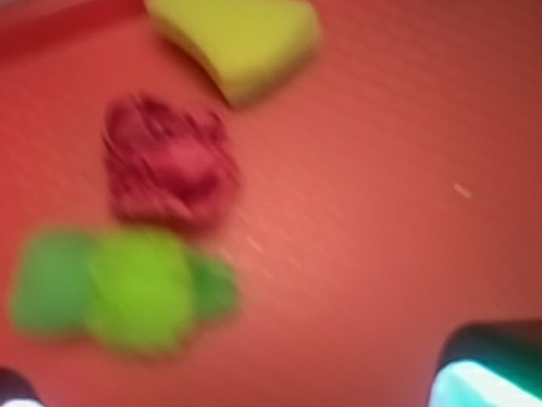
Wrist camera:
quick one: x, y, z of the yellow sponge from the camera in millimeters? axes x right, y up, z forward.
0, 69, 189
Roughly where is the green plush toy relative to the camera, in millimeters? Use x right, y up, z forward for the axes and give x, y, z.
-37, -22, 162
